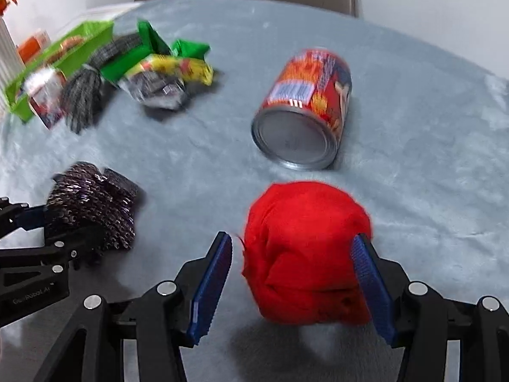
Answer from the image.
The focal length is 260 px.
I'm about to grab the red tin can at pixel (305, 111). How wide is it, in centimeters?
5.9 centimeters

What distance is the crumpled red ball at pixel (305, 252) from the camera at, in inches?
4.3 inches

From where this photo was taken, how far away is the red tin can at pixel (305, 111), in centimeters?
16.2 centimeters

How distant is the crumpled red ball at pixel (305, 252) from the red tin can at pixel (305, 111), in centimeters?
9.0 centimeters

